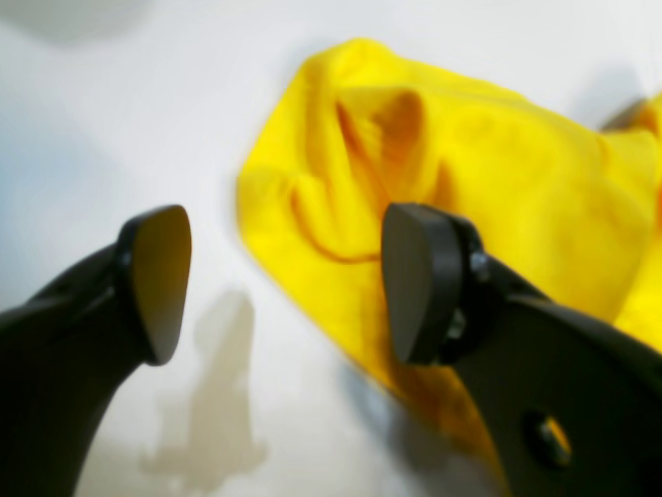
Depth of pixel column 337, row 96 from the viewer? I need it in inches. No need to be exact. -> 9
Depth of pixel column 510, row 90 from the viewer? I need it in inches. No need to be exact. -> 11
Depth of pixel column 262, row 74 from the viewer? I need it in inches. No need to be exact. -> 9
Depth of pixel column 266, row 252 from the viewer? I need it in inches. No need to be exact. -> 8
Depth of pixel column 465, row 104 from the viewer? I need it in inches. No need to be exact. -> 9
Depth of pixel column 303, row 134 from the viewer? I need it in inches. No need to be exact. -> 9
